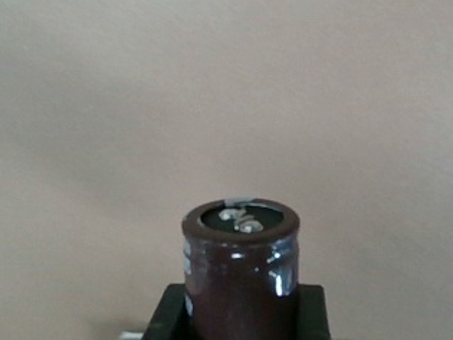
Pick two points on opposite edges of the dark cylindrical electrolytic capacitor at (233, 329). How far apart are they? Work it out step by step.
Real span ~ 2.6 cm
Edge pixels: (191, 329), (295, 329)
Apparent span = 295 - 191 = 104 px
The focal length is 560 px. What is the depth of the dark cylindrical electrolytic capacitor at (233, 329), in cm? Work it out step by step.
Depth = focal length * real span / apparent span = 560 * 2.6 / 104 = 14.0 cm
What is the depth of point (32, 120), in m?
0.27
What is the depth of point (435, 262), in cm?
28.1
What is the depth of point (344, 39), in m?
0.27
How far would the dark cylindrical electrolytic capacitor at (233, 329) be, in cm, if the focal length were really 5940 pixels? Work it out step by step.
Depth = focal length * real span / apparent span = 5940 * 2.6 / 104 = 148.5 cm
